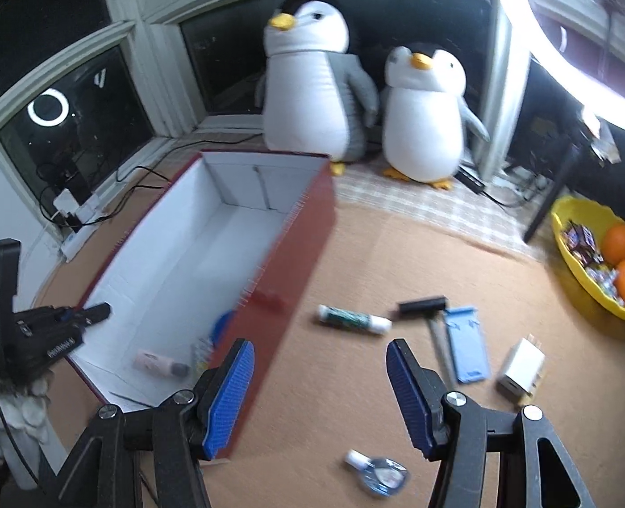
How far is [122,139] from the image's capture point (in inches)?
21.20

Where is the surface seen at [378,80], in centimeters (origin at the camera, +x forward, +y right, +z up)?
(35.7, 9.9, 27.0)

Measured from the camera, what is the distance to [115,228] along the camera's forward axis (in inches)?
17.17

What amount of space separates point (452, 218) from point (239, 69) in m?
0.529

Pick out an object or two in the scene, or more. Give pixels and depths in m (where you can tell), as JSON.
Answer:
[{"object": "box", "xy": [299, 248], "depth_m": 0.257}, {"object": "black-headed razor", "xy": [423, 305], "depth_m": 0.257}, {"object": "white charger", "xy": [521, 367], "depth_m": 0.192}, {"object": "ring light", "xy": [585, 51]}, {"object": "blue stand", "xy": [468, 341], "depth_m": 0.235}, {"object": "small clear bottle", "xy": [378, 472]}]

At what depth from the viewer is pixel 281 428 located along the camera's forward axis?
8.46 inches

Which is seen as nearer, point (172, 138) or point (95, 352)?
point (95, 352)

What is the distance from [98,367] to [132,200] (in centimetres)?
37.6

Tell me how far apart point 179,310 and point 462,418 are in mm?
320

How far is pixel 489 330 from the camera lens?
24.2 centimetres

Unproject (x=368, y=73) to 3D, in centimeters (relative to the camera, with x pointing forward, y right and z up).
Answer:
(37.1, 8.7, 29.3)

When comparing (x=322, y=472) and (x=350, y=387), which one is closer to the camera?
(x=322, y=472)

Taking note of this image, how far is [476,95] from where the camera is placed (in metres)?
0.335

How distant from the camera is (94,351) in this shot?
22.4cm

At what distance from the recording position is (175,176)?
0.311 metres

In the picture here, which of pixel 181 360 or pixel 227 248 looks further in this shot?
pixel 227 248

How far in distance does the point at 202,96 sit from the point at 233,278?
0.555 metres

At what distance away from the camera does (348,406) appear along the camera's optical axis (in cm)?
22.1
